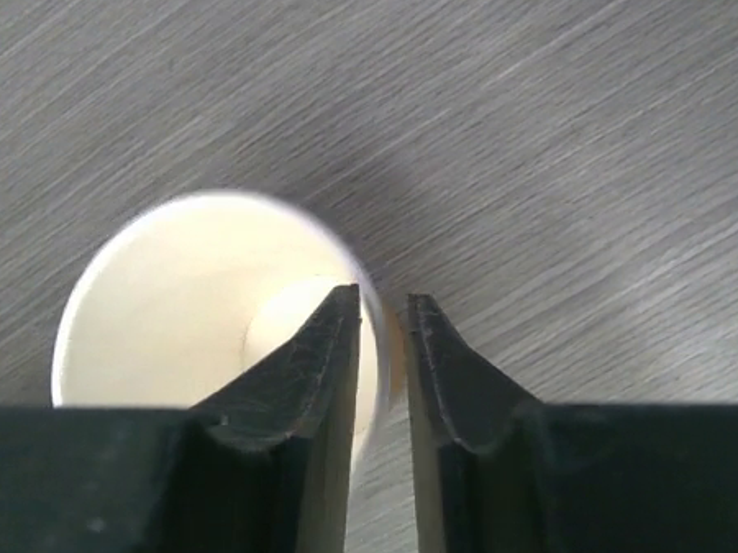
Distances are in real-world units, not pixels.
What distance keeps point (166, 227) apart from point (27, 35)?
172mm

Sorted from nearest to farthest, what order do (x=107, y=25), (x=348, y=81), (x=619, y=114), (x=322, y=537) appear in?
(x=322, y=537) → (x=619, y=114) → (x=348, y=81) → (x=107, y=25)

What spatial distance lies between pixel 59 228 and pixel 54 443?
0.269 meters

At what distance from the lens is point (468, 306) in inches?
9.31

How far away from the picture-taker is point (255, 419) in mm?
79

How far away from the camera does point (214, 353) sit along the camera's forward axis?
0.215m

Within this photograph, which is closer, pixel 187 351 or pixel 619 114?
pixel 187 351

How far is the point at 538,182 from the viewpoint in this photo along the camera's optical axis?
0.228 meters

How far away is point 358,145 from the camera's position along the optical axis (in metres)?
0.243

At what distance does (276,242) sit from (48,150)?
143 millimetres

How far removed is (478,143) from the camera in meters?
0.233

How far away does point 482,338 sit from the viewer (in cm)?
23.6

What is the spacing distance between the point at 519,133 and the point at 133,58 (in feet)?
0.529

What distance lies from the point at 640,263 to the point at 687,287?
0.018 m

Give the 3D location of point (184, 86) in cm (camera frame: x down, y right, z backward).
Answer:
(-7.8, -7.5, -25.9)

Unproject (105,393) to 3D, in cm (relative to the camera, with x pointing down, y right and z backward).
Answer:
(3.1, -7.0, -17.5)

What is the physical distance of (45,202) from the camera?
276 mm

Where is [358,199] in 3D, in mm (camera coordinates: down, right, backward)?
(-30, -4, -244)

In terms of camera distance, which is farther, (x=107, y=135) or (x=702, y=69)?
(x=107, y=135)

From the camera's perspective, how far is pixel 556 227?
0.747ft

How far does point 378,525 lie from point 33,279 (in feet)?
0.579

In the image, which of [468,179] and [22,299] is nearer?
[468,179]

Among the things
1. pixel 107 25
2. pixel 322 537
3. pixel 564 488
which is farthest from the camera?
pixel 107 25
